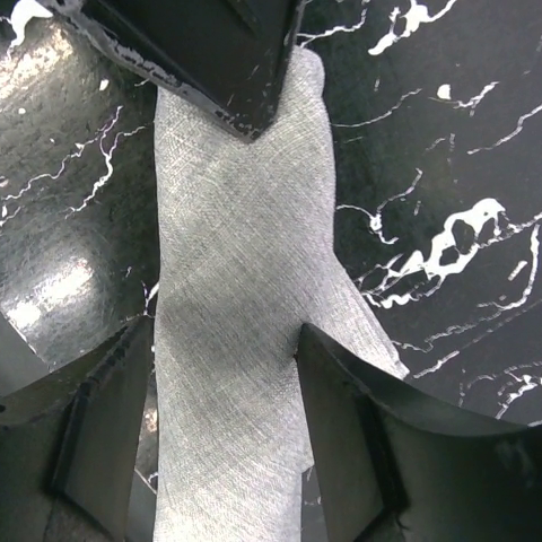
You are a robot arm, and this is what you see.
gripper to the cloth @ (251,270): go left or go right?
right
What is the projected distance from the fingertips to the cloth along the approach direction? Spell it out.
one centimetre
